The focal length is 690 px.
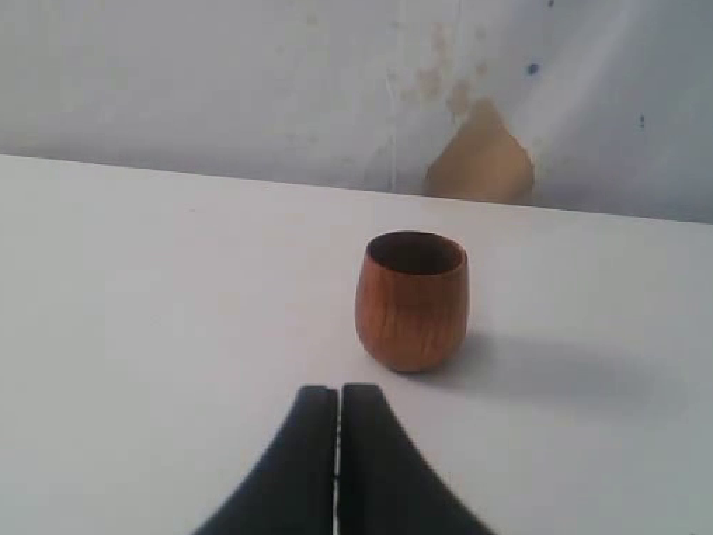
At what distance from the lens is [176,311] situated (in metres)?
0.52

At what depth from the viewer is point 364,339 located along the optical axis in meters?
0.46

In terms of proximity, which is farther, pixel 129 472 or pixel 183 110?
pixel 183 110

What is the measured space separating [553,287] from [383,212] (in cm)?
19.8

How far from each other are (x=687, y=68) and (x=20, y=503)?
665 mm

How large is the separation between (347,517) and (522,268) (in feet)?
1.76

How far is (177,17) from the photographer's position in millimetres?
710

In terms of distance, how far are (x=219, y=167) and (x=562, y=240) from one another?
0.39 m

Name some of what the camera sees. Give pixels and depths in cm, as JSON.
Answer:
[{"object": "brown cup", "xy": [411, 299], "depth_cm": 42.6}]

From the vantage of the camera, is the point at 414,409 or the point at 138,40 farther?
the point at 138,40

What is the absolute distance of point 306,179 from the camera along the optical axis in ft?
2.58

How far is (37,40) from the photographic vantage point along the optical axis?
2.439ft

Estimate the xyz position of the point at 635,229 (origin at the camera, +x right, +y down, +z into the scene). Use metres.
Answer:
(0.278, -0.038, 0.707)

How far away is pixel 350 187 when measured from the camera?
78.4 centimetres

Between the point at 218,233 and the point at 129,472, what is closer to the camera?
the point at 129,472

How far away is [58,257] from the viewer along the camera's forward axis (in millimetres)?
581

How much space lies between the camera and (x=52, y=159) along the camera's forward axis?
0.81 meters

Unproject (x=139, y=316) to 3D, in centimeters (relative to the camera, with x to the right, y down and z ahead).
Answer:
(-16.1, 3.6, 50.9)
